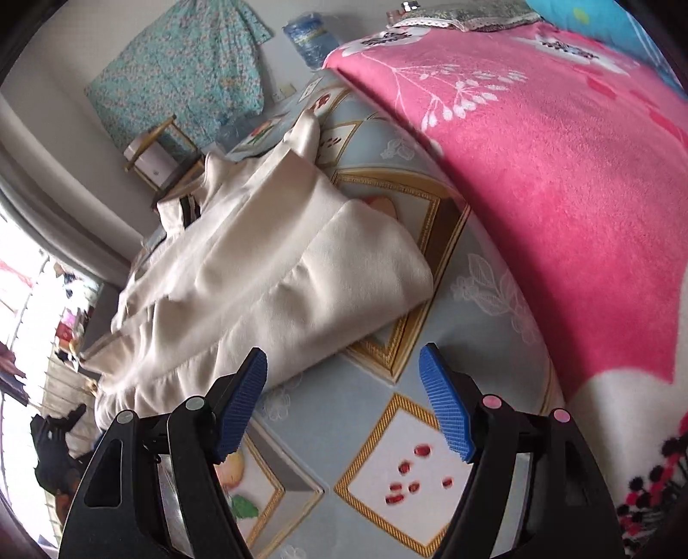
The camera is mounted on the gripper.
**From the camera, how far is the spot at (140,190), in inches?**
56.6 inches, roughly.

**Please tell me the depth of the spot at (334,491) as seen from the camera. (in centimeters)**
Depth: 11.5 centimeters.

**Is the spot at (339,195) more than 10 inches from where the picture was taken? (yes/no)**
no

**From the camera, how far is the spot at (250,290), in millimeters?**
I'd say 193 millimeters.

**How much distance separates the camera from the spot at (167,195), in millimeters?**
Maybe 1130 millimeters.

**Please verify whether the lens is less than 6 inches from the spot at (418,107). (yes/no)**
no

